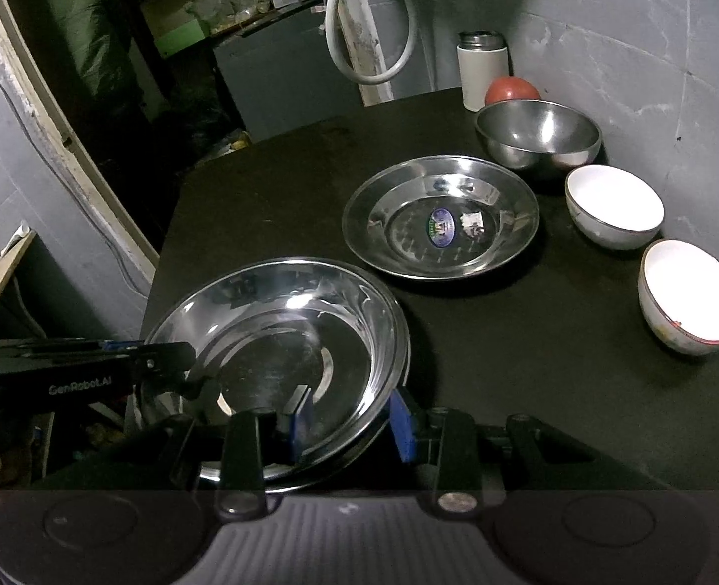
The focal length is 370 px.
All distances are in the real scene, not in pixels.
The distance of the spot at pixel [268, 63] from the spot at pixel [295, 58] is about 8.4 centimetres.
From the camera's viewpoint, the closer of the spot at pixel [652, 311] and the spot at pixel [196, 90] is the spot at pixel [652, 311].
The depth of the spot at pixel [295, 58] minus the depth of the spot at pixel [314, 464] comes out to 78.0 centimetres.
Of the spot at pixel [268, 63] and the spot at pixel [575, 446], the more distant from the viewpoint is the spot at pixel [268, 63].
